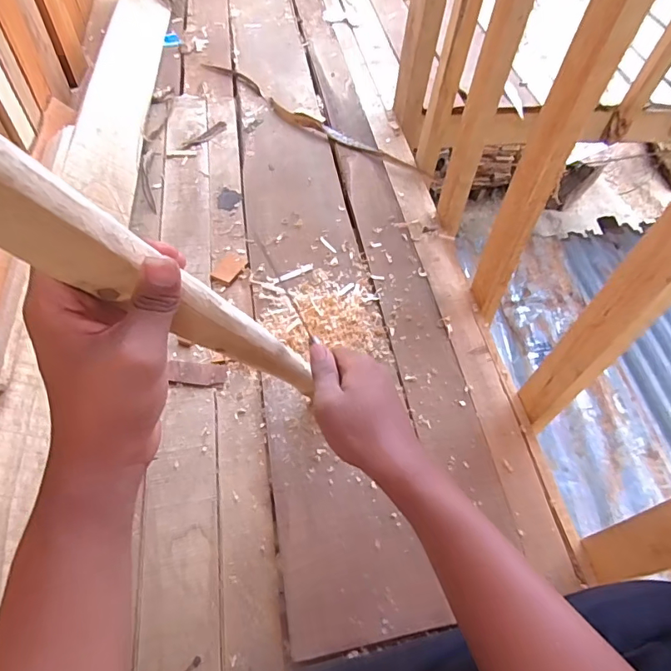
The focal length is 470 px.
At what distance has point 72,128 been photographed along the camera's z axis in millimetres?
832

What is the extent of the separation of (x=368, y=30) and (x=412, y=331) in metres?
1.075

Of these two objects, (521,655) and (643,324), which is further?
(643,324)

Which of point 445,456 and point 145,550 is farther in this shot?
point 445,456

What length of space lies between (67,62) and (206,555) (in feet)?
3.504

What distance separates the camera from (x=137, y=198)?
86.3 centimetres

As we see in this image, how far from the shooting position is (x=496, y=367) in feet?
2.319

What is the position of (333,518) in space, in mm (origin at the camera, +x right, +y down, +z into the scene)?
(-2, 217, 556)

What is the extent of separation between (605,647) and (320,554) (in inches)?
11.84

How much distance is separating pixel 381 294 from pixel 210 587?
0.475 m

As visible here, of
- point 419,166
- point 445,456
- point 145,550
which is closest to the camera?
point 145,550

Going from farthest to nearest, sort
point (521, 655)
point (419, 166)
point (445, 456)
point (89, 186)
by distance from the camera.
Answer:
point (419, 166)
point (89, 186)
point (445, 456)
point (521, 655)

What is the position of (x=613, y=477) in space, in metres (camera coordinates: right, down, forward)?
(0.653, 0.333, 1.097)

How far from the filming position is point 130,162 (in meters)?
0.884

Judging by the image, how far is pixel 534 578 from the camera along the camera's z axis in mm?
324

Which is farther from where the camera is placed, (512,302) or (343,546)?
(512,302)

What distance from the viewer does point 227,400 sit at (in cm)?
64.6

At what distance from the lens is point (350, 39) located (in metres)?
1.312

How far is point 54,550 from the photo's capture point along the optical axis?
22.9 centimetres

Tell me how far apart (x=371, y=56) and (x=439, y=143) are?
512mm

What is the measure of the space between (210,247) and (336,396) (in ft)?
1.762

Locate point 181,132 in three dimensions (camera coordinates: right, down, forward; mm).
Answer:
(-325, -430, 990)

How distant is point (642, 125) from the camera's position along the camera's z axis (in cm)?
122.9
